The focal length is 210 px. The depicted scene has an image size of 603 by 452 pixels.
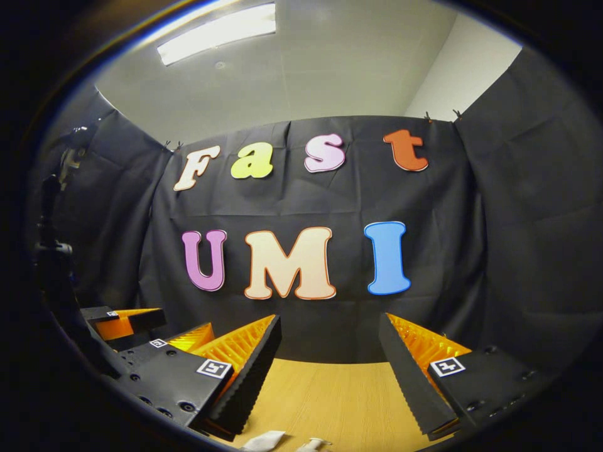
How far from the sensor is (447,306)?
56.3 cm

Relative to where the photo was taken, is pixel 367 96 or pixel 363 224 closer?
pixel 363 224

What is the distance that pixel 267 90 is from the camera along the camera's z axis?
2.014 metres

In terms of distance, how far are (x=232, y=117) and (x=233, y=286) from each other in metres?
2.849

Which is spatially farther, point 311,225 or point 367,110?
point 367,110

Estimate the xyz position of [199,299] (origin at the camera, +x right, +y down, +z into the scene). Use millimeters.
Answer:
(-500, 381, 812)

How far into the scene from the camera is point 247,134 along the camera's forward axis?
111.4 cm

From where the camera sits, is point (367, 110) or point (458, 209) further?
point (367, 110)

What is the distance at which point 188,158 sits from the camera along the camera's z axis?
1.149 m

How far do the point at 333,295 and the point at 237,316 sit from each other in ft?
1.414

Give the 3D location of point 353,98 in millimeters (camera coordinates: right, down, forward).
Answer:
(597, -1923, 2078)

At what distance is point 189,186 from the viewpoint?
103.6 centimetres

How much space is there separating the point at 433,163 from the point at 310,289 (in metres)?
0.832

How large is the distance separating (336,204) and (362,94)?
224.7cm

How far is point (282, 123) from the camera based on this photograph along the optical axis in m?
1.090

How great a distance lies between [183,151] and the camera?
122.1cm

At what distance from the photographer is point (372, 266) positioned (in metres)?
0.697
